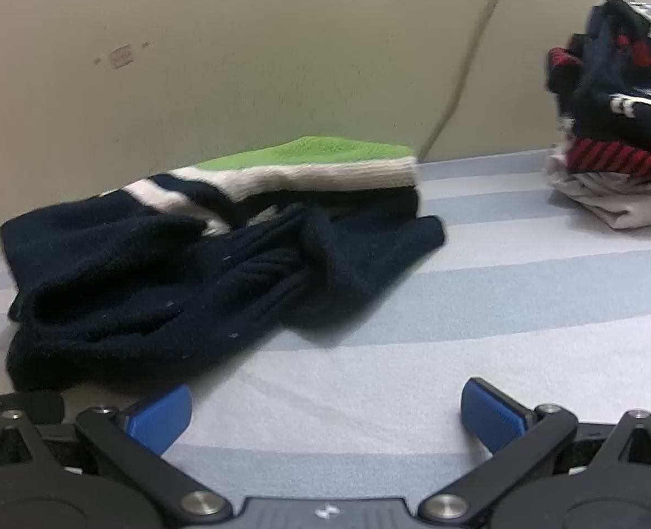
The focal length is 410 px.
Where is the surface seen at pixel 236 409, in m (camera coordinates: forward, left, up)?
(0.198, 0.045, -0.073)

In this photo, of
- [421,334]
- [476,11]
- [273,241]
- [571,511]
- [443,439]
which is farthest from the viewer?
[476,11]

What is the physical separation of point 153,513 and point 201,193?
10.06 inches

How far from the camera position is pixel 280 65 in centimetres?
47.9

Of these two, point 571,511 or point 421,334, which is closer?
point 571,511

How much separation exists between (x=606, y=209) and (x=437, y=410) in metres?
0.219

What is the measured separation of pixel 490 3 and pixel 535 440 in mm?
505

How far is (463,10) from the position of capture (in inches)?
16.14

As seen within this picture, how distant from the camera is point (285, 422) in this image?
0.601 feet

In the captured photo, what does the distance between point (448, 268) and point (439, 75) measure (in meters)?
0.309

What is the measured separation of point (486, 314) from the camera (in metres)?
0.215

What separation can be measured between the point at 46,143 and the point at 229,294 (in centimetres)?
58.1

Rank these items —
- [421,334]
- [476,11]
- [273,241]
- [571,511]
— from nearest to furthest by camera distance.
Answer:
[571,511]
[421,334]
[273,241]
[476,11]

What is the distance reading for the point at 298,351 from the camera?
22.8 cm

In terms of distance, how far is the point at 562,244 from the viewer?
25.8 centimetres

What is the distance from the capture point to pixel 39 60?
49.2cm

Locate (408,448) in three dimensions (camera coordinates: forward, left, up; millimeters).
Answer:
(154, -34, -74)

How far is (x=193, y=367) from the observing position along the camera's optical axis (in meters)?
0.219

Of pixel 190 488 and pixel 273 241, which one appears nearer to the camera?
pixel 190 488

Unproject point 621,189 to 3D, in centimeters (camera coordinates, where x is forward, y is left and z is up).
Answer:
(25.9, -22.9, 6.3)

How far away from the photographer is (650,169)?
0.225 m

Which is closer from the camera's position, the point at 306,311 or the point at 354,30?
the point at 306,311

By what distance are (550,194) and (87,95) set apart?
0.625 m
